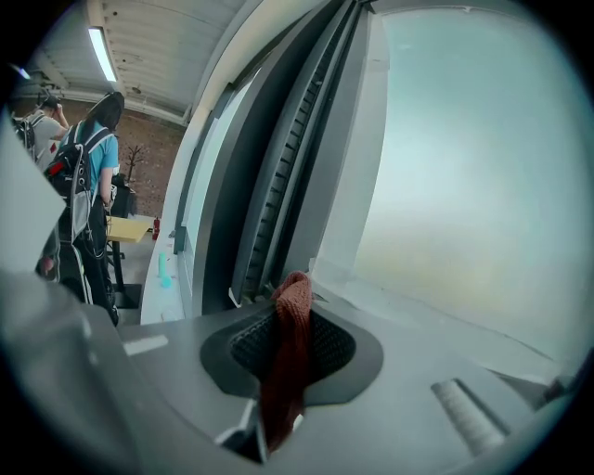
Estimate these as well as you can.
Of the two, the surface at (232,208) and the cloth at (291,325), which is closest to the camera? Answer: the cloth at (291,325)
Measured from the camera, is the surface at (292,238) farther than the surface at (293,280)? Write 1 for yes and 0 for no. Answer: 1
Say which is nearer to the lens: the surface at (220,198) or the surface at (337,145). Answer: the surface at (220,198)
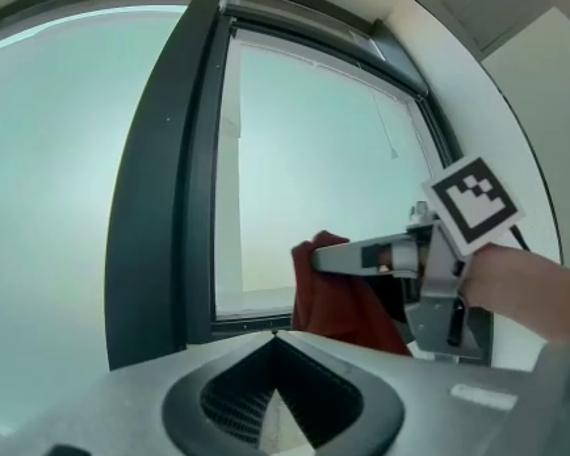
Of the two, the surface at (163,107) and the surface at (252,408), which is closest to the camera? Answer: the surface at (252,408)
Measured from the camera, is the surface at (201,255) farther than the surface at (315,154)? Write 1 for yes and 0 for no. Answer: 0
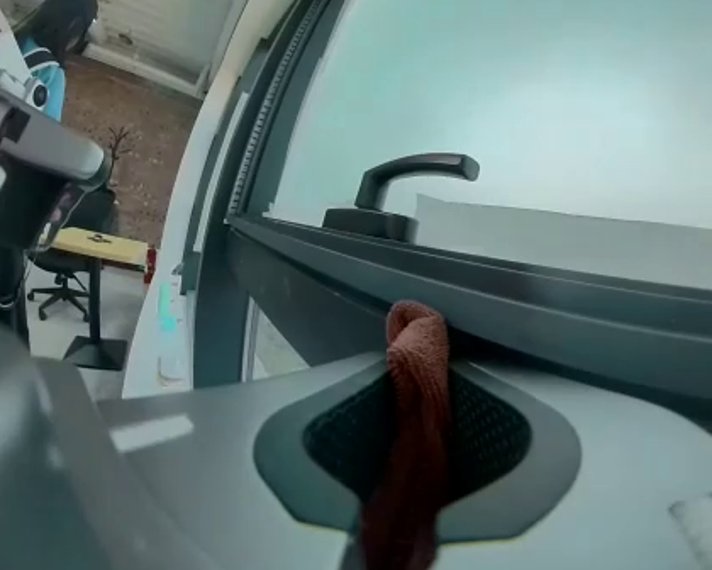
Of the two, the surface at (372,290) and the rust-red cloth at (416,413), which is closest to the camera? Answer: the rust-red cloth at (416,413)
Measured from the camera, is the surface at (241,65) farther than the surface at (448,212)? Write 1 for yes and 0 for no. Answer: 1
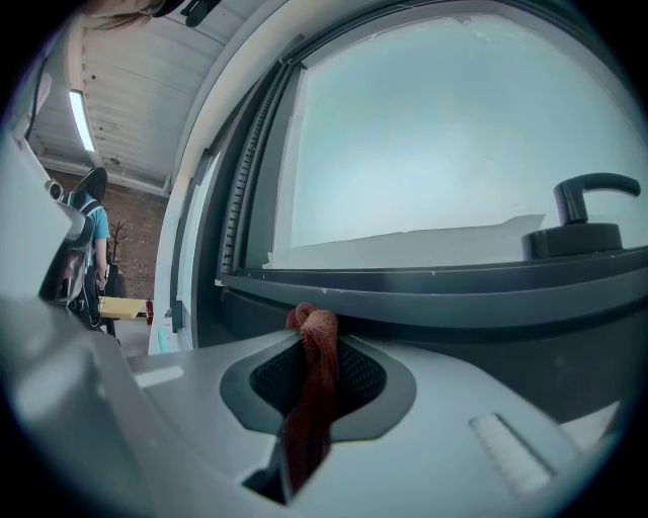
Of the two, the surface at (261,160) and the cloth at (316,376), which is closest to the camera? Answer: the cloth at (316,376)
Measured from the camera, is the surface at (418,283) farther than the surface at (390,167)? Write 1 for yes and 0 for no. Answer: 0
